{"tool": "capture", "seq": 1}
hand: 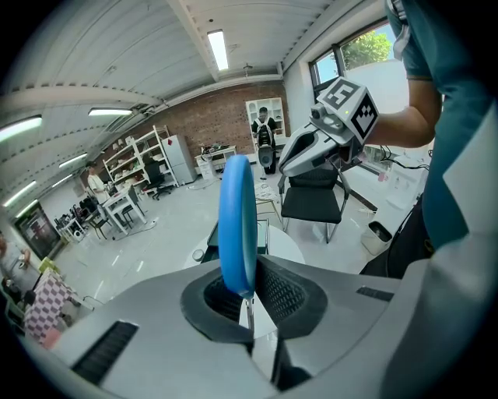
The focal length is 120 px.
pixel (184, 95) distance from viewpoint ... 8.7 feet
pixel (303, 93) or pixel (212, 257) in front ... pixel (212, 257)
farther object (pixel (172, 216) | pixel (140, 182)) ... pixel (140, 182)
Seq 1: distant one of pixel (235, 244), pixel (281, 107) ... pixel (281, 107)
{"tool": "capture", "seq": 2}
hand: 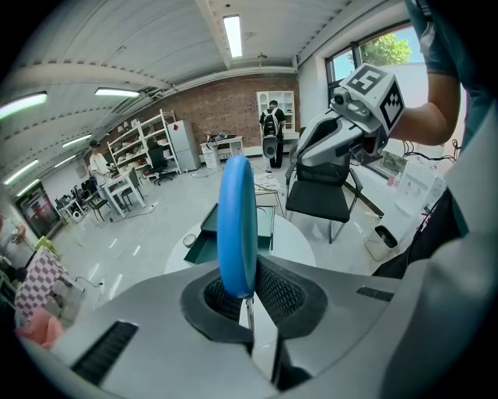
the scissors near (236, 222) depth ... 0.2 feet
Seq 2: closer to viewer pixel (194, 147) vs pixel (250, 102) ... pixel (250, 102)
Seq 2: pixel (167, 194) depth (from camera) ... 8.3 feet
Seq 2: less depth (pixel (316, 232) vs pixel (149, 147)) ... pixel (316, 232)
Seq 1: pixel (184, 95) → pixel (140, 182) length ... 11.9 feet
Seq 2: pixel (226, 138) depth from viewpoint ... 11.0 feet
